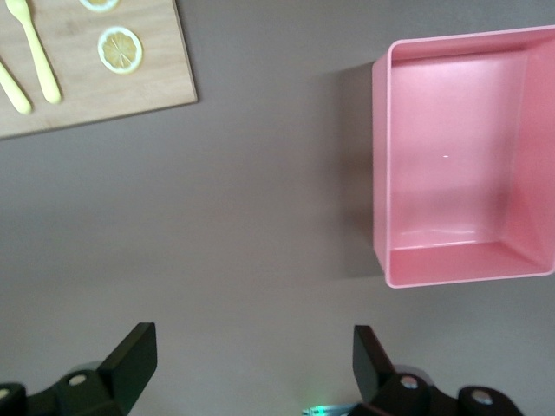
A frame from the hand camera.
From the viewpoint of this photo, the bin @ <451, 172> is 527 mm away.
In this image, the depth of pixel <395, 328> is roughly 612 mm.
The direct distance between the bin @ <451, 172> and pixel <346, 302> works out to 278 mm.
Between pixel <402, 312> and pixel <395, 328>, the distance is 34 mm.
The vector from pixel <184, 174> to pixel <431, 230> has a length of 412 mm.
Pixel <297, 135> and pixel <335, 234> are 173 mm apart.
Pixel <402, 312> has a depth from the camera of 602 mm.
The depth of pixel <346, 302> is 595 mm.
